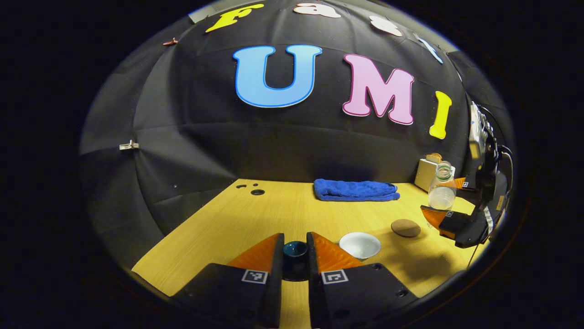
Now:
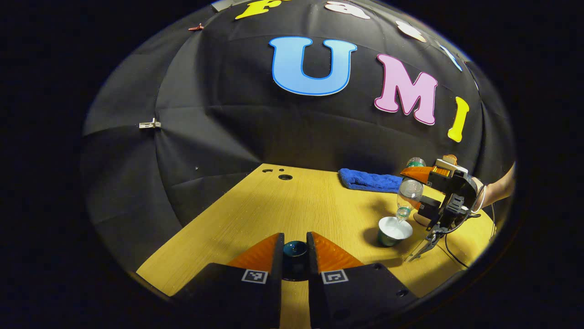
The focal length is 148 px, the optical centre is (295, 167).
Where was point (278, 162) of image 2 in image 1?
[253, 176]
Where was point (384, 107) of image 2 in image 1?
[354, 111]
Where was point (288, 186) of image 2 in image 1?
[259, 201]
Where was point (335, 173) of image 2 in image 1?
[310, 185]
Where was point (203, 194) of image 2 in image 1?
[184, 211]
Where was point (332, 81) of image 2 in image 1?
[296, 89]
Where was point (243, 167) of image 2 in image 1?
[219, 184]
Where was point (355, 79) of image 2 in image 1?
[321, 85]
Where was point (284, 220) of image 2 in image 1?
[248, 235]
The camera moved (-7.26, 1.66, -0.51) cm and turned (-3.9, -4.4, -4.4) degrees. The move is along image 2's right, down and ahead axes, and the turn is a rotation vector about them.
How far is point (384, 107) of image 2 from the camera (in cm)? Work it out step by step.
Same point in image 1: (354, 111)
Lens distortion: too large to triangulate
Depth by eye ≈ 47.3 cm
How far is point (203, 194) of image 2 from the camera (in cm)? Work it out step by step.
Same point in image 1: (184, 211)
Lens distortion: too large to triangulate
Depth by eye ≈ 60.9 cm
